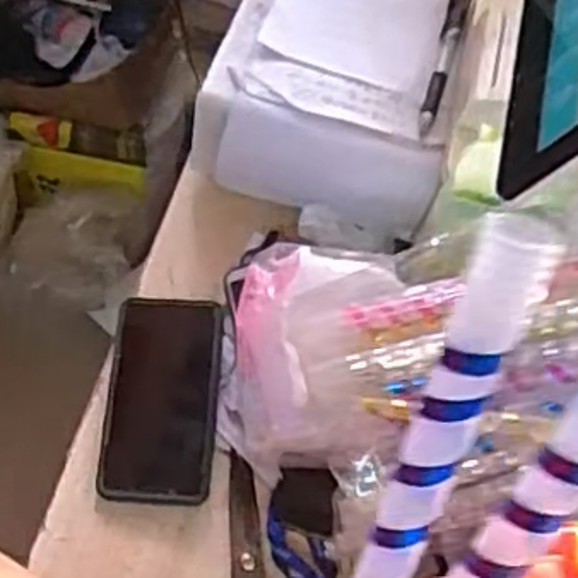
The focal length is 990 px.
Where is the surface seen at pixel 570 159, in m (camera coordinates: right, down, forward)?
(0.124, -0.056, 0.470)

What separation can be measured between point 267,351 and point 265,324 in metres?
0.02

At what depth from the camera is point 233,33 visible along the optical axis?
28.59 inches

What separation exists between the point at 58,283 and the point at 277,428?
91.0 cm

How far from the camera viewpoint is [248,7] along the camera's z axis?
0.74m

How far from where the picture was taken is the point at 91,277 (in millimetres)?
1452

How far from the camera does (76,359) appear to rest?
1.41m

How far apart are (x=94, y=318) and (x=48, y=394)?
13.4 cm

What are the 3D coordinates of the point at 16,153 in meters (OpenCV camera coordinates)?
(-0.406, -0.201, 1.457)

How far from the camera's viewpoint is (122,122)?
140.9 cm

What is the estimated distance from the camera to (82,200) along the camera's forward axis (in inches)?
58.15

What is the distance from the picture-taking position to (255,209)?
0.76 metres

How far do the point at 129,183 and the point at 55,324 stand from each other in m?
0.24

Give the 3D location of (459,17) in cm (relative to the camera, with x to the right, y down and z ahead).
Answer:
(11.7, -18.9, 74.5)

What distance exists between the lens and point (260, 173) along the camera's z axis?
722 millimetres

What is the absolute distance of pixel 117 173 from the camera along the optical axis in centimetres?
147.9

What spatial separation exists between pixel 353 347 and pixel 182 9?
1076mm
